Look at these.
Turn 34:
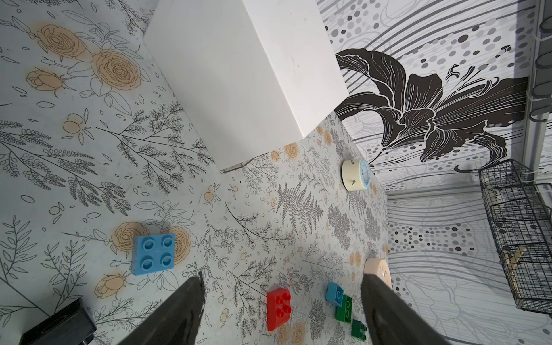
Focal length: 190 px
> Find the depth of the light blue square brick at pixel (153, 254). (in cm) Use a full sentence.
The light blue square brick at pixel (153, 254) has a depth from the camera of 18.4 centimetres.
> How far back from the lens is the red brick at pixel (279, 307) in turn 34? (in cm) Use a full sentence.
The camera is separated from the red brick at pixel (279, 307) in turn 34 by 28.7 centimetres.
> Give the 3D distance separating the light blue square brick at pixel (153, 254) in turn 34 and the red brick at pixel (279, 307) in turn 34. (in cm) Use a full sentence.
A straight line from the light blue square brick at pixel (153, 254) in turn 34 to the red brick at pixel (279, 307) in turn 34 would be 19.4 centimetres long.
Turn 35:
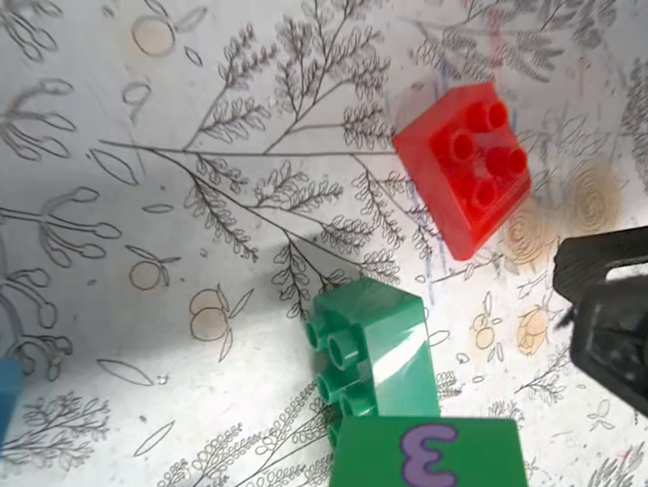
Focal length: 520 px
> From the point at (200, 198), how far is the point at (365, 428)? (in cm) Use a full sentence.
Taking depth into account, the point at (200, 198) and the point at (365, 428) are 7.6 centimetres apart.
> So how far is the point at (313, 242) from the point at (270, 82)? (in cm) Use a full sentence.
Measured point to point, the point at (313, 242) and the point at (270, 82) are 4.4 centimetres apart.
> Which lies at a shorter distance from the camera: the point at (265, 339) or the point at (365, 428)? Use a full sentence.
Out of the point at (265, 339) and the point at (365, 428), closest to the camera is the point at (365, 428).
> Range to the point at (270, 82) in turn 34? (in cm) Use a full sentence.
The depth of the point at (270, 82) in turn 34 is 16.4 centimetres.
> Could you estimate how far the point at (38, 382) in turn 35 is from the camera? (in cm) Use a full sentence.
Seen from the camera, the point at (38, 382) in turn 35 lies at a depth of 13.7 centimetres.
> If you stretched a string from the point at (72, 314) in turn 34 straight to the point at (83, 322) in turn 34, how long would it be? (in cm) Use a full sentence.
Going straight from the point at (72, 314) in turn 34 to the point at (83, 322) in turn 34 covers 0.9 centimetres.
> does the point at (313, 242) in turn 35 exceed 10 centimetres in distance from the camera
Yes
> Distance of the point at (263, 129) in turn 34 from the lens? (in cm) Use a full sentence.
The depth of the point at (263, 129) in turn 34 is 19.2 centimetres.
